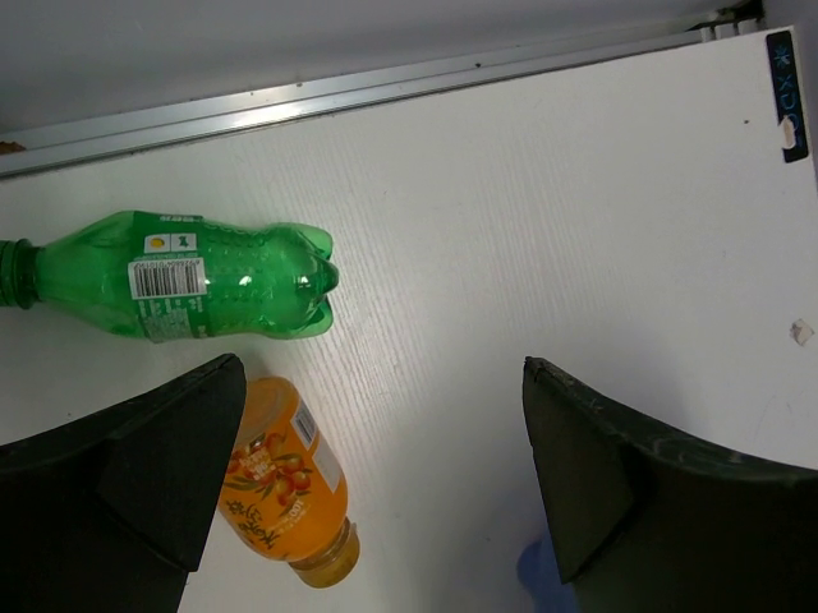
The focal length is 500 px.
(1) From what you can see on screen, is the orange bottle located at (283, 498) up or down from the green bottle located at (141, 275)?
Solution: down
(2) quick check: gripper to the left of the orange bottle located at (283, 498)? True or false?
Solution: false
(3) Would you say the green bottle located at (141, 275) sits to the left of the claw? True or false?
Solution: true
